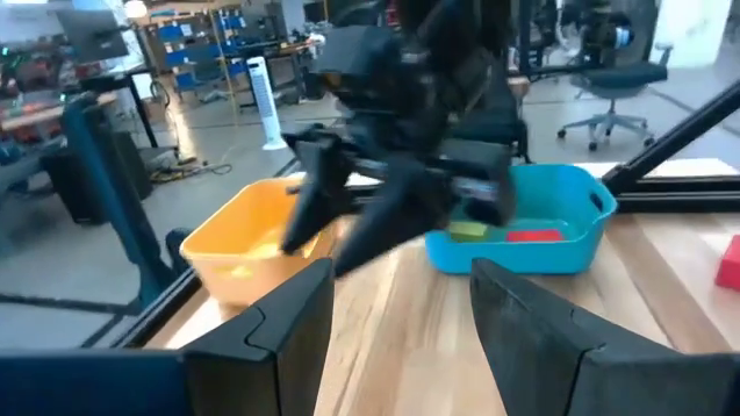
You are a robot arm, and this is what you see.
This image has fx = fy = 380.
How far away from the viewer does the spot at (705, 287) sit? Tell me briefly. -> Depth: 363 mm.
Can you tell how far the spot at (623, 151) is from the camera? Tell me briefly. -> Maybe 2834 mm.
Guess how far the spot at (346, 291) is from the lens. Tell me briefly. -> Somewhere near 436 mm.
How far is it from the spot at (302, 156) over to the spot at (623, 151)? Tell me briefly. -> approx 3263 mm
From the camera, how far is the spot at (81, 251)? Tell me briefly. -> It's about 2531 mm away.
Please report the distance between the lens and the spot at (705, 173). Tell me briefly. -> Around 546 mm.
Tell me how far into the scene the spot at (152, 41) sits, measured from the camera. Tell me briefly. -> Close to 4528 mm.
How far away does the spot at (302, 156) sit from the point where this was shot? Tell me briefly. -> It's roughly 267 mm from the lens.
